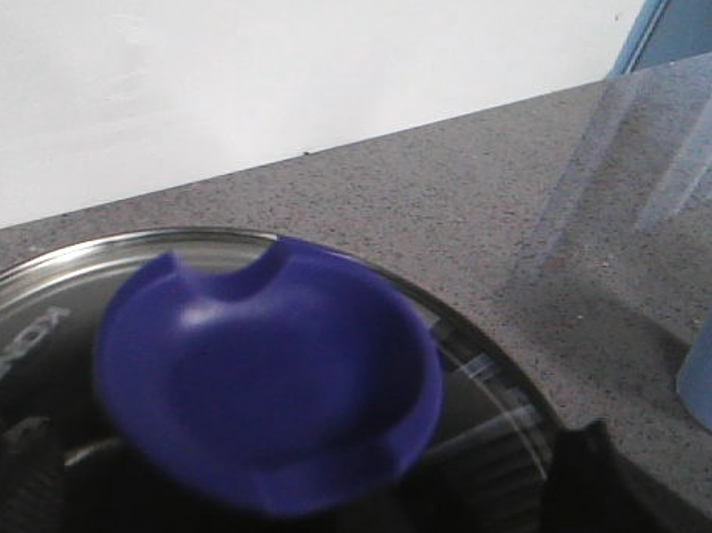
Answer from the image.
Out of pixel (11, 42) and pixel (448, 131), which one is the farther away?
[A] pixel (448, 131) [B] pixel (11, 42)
[A] pixel (448, 131)
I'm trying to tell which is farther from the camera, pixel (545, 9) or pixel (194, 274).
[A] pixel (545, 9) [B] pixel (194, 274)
[A] pixel (545, 9)
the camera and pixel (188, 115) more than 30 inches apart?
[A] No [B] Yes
[A] No
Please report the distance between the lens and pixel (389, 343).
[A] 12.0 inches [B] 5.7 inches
[B] 5.7 inches
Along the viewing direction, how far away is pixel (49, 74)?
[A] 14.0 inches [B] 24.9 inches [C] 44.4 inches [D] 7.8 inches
[A] 14.0 inches
